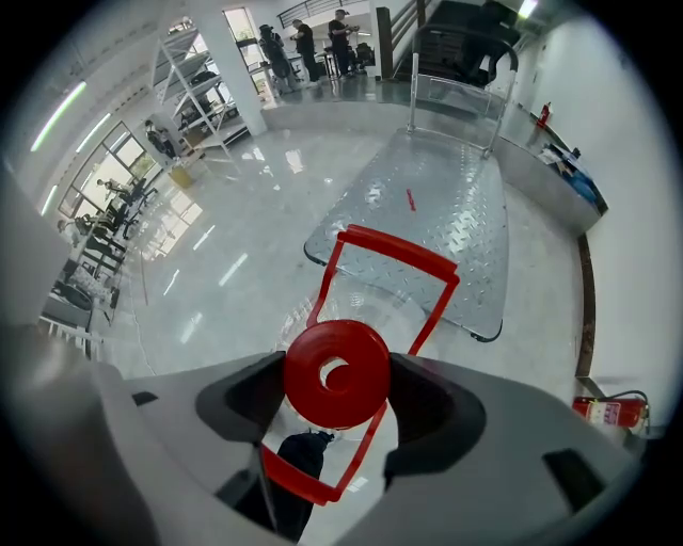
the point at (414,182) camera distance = 22 inches
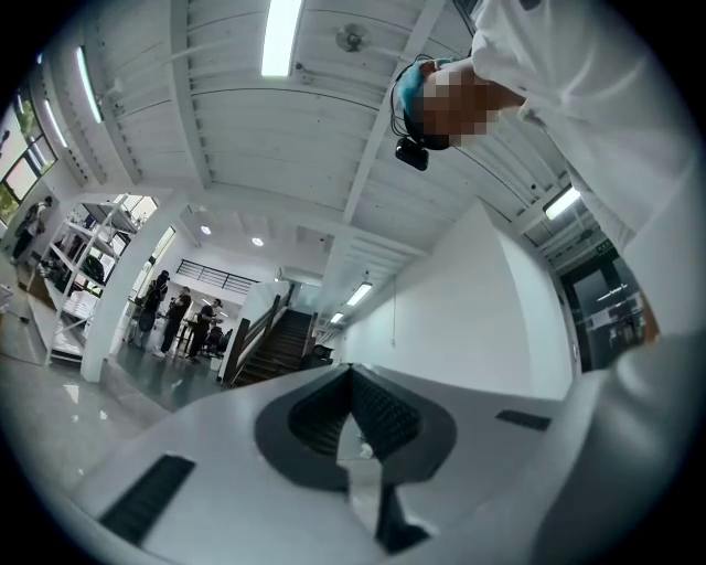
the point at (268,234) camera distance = 254 inches
